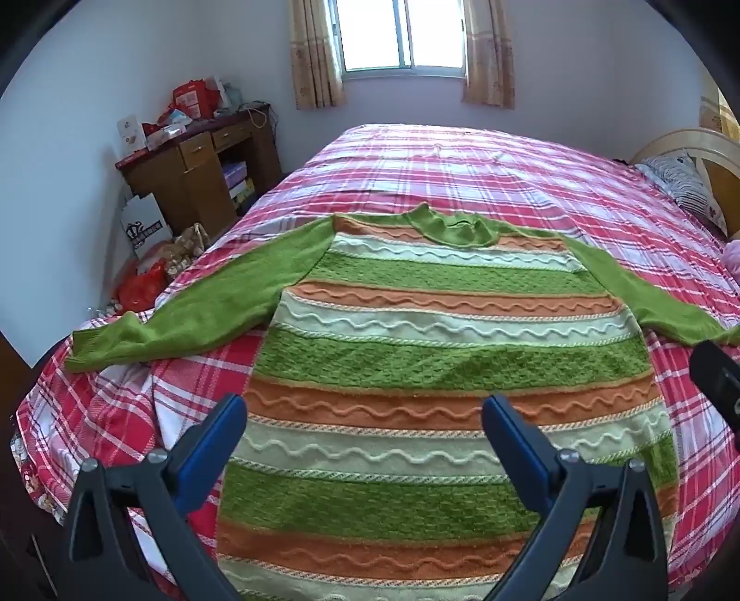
Which sits further from the lens, the knitted sweater at pixel [444, 360] or the wooden desk at pixel [199, 171]? Answer in JSON.
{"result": "wooden desk"}
Need depth of the point at [545, 137] from the camera. Use centimetres. Answer in JSON.
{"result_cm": 149.3}
Depth check: is the point at [160, 283] in front of the bed at pixel [508, 166] from the camera's point of view? Answer in JSON.
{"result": false}
If I'm looking through this camera, how far away is the point at [162, 430]? Use centimetres. Answer in JSON.
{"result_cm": 18.8}
How far away from the viewer does the point at [168, 275] sit? Use centimetres. Answer in JSON.
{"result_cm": 118.9}
Do you think the point at [360, 95] or the point at [246, 335] is closer to the camera? Answer in JSON.
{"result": "point at [246, 335]"}
What is the depth value of the point at [424, 150]? Use centimetres. Answer in JSON.
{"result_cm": 71.4}
